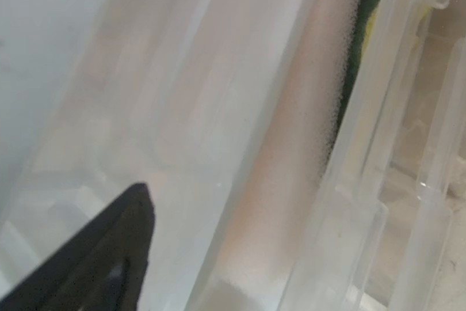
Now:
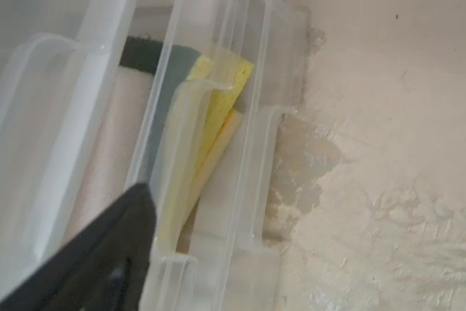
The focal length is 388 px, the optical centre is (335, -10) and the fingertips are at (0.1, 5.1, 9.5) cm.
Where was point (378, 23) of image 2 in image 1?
out of view
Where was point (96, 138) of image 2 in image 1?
[303, 34]
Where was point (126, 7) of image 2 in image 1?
out of view
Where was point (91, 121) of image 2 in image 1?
[301, 11]
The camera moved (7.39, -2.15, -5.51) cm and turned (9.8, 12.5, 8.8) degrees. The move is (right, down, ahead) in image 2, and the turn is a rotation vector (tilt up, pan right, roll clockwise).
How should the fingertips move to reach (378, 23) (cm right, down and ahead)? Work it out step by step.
Match in image 1: out of view, so can't triangulate
Estimated depth ~ 30.5 cm
Right of the camera ~ 3.4 cm
Down from the camera ~ 2.4 cm
Offset = (right, down, depth) - fingertips = (3.4, 2.4, 30.5) - (0.1, 5.1, 9.5) = (3.3, -2.7, 21.0) cm
Between the fingers? no
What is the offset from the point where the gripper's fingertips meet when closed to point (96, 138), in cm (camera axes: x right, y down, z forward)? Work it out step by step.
Match in image 1: (303, 34)
Lens distortion: small
Corrected for the turn = (303, 34) rotated by (-9.8, -12.5, -8.8) degrees = (225, 118)
Parallax in x = 225 - 96 = 129 px
Pixels from centre = 225 - 335 = -110 px
Depth = (focal length * move right - pixels from centre * move ahead) / parallax = (388 * 7.39 - (-110) * (-5.51)) / 129 = (2867.32 - 606.1) / 129 = 2261.22 / 129 = 17.5 cm
Right of the camera ~ -10.8 cm
Down from the camera ~ 6.2 cm
Offset = (right, down, depth) - fingertips = (-10.8, 6.2, 17.5) - (0.1, 5.1, 9.5) = (-10.9, 1.1, 8.0) cm
Between the fingers? no
